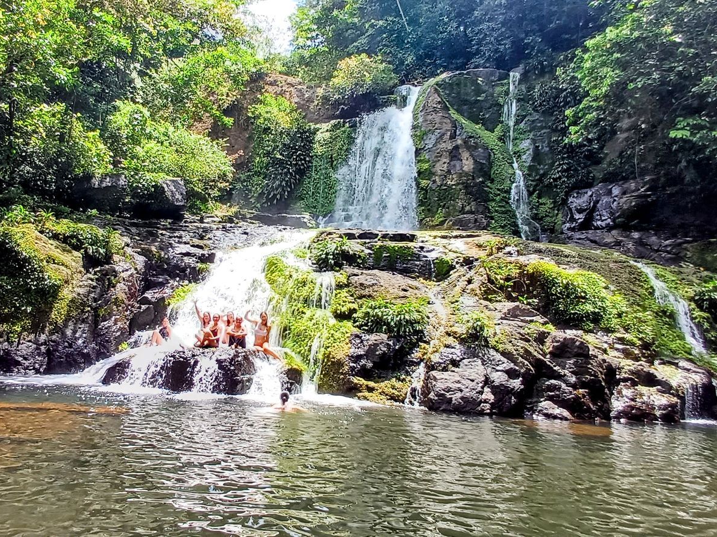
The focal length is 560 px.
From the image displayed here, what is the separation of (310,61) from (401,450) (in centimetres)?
2641

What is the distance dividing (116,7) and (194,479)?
56.2 feet

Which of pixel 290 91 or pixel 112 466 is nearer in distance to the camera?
pixel 112 466

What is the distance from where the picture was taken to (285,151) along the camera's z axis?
2494 cm

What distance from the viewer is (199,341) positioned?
34.7ft

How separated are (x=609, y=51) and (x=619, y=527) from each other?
16070 mm

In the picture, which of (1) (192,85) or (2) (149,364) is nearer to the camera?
(2) (149,364)

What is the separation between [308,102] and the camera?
28277 mm

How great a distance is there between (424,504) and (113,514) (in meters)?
2.15

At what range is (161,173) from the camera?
18.3 meters

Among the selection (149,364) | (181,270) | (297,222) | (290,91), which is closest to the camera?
(149,364)

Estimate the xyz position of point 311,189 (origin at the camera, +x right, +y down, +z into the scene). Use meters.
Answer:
(-2.13, -3.48, 24.50)

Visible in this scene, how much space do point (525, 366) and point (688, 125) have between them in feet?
34.7

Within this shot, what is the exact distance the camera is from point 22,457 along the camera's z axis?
4.36 meters

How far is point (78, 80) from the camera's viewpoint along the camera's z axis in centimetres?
1589

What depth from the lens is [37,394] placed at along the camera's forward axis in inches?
305

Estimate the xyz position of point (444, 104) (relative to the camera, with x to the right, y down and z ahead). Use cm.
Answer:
(326, -648, 2294)

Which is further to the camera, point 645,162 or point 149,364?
point 645,162

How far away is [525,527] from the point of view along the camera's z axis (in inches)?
151

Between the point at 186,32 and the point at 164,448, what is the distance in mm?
18675

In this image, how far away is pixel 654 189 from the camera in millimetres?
18758

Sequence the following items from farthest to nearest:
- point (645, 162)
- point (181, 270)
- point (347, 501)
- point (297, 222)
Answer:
point (297, 222) > point (645, 162) > point (181, 270) > point (347, 501)

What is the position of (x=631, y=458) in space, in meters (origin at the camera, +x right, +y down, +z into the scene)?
(2.77, 1.97, 6.34)
